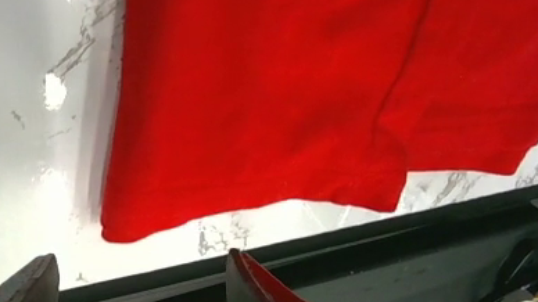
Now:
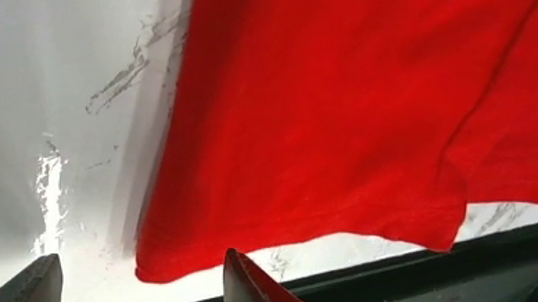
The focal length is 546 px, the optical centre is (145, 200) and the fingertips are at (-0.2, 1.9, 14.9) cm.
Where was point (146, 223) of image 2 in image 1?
[108, 187]
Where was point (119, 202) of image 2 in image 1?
[82, 169]
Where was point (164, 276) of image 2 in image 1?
[128, 236]
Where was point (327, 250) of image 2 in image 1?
[285, 217]
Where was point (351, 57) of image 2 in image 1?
[274, 32]
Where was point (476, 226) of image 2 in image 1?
[431, 196]
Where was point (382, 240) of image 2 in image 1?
[333, 205]
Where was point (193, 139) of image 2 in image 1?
[140, 107]
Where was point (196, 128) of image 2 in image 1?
[141, 97]
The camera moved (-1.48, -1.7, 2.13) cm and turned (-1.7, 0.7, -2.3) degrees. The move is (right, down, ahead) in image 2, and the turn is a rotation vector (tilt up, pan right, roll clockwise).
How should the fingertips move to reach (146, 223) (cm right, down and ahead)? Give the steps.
Match in image 1: (108, 187)
Lens distortion: small
Corrected for the turn = (108, 187) rotated by (1.7, -0.7, 2.3) degrees = (102, 169)
Parallax in y = 169 - 223 = -54 px
Pixels from centre = 169 - 200 = -31 px
Depth = (focal length * move down - pixels from centre * move ahead) / parallax = (546 * (-1.7) - (-31) * 2.13) / (-54) = (-928.2 - (-66.03)) / (-54) = -862.17 / (-54) = 16.0 cm
Right of the camera = (x - centre x) * depth / focal length = (146 - 145) * 16.0 / 546 = 0.0 cm
Down from the camera = (y - centre y) * depth / focal length = (223 - 200) * 16.0 / 546 = 0.7 cm
Offset = (right, down, depth) - fingertips = (0.0, 0.7, 16.0) - (-0.2, 1.9, 14.9) = (0.2, -1.2, 1.1) cm
Between the fingers? no
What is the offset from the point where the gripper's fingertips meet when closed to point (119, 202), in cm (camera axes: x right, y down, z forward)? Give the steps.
Match in image 1: (82, 169)
Lens distortion: small
Corrected for the turn = (82, 169) rotated by (1.7, -0.7, 2.3) degrees = (77, 150)
Parallax in y = 150 - 202 = -52 px
Pixels from centre = 150 - 200 = -50 px
Depth = (focal length * move down - pixels from centre * move ahead) / parallax = (546 * (-1.7) - (-50) * 2.13) / (-52) = (-928.2 - (-106.5)) / (-52) = -821.7 / (-52) = 15.8 cm
Right of the camera = (x - centre x) * depth / focal length = (119 - 145) * 15.8 / 546 = -0.8 cm
Down from the camera = (y - centre y) * depth / focal length = (202 - 200) * 15.8 / 546 = 0.1 cm
Offset = (right, down, depth) - fingertips = (-0.8, 0.1, 15.8) - (-0.2, 1.9, 14.9) = (-0.6, -1.8, 0.9) cm
Between the fingers? no
